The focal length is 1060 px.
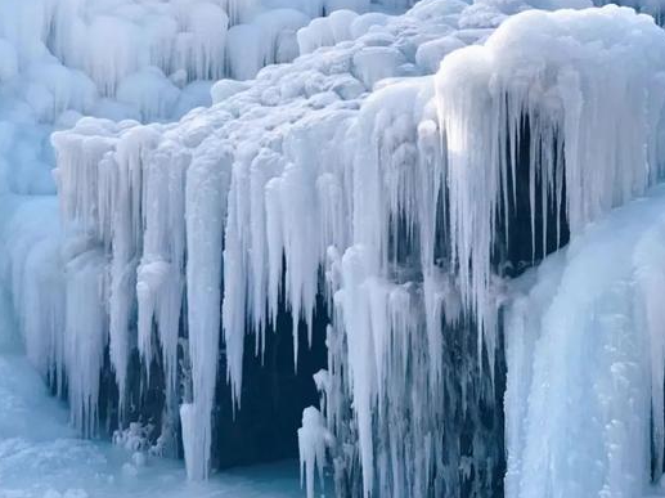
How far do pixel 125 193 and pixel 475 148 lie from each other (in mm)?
4266

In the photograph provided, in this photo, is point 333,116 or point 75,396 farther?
point 75,396

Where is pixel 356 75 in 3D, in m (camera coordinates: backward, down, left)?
(-9.22, -1.52, -0.21)

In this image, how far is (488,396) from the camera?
319 inches

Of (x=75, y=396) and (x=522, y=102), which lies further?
(x=75, y=396)

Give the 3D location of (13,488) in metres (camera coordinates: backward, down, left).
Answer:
(-9.65, 2.20, 2.93)

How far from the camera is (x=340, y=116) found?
27.7 ft

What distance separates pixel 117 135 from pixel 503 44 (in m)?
5.30

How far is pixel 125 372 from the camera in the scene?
1066 cm

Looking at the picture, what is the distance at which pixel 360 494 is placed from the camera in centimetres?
894

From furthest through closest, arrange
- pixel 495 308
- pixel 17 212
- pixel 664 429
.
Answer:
1. pixel 17 212
2. pixel 495 308
3. pixel 664 429

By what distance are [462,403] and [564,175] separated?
6.75 ft

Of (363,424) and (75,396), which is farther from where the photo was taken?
(75,396)

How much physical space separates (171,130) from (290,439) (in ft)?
11.6

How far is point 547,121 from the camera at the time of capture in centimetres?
707

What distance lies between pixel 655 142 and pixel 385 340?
2390 mm

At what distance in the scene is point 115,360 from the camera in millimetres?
10595

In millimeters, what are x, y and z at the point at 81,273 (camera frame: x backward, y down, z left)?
(-10912, 254, 2607)

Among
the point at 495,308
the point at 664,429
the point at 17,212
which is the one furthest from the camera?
the point at 17,212

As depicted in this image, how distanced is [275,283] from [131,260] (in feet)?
7.50

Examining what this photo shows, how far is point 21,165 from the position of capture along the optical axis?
13042 mm

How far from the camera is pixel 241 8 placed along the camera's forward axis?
14.1m

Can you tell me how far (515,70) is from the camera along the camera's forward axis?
22.5ft
